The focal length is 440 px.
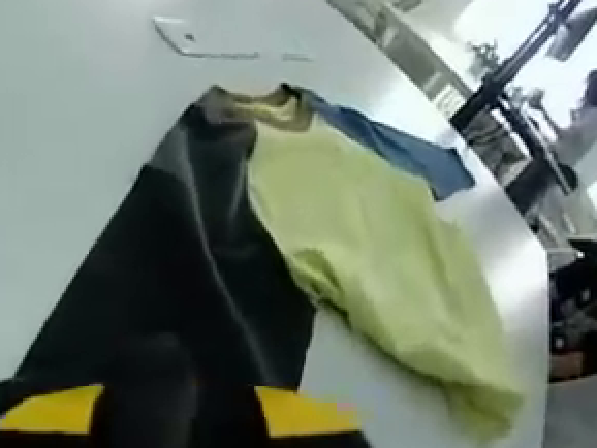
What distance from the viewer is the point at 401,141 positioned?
61.5cm

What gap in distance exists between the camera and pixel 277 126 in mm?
389

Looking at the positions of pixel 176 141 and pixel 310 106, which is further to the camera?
pixel 310 106

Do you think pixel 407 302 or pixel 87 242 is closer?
pixel 87 242

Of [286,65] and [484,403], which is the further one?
[286,65]

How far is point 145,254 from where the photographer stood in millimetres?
218

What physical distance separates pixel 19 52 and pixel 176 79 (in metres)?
0.137

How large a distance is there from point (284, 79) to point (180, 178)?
0.272m

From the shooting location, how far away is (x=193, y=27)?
435 millimetres

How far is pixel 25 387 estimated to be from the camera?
0.138m

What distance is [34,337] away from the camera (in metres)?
0.156

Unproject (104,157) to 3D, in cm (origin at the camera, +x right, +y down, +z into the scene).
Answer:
(-11.7, -4.1, 24.3)

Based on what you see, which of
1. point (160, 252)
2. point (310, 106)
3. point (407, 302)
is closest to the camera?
point (160, 252)

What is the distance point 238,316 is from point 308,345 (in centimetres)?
5.5

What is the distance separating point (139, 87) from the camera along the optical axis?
310 millimetres

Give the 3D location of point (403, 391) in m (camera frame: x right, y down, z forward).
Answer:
(0.083, 0.119, 0.297)

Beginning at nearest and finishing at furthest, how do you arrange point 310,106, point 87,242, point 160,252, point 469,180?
1. point 87,242
2. point 160,252
3. point 310,106
4. point 469,180

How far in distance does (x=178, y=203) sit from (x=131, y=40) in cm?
19.6

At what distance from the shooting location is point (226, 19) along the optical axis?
0.510m

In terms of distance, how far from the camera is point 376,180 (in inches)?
18.20

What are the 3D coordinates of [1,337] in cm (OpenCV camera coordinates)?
(-12.0, 5.0, 14.5)

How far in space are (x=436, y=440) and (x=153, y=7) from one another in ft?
1.619

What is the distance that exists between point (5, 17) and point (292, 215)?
278 millimetres
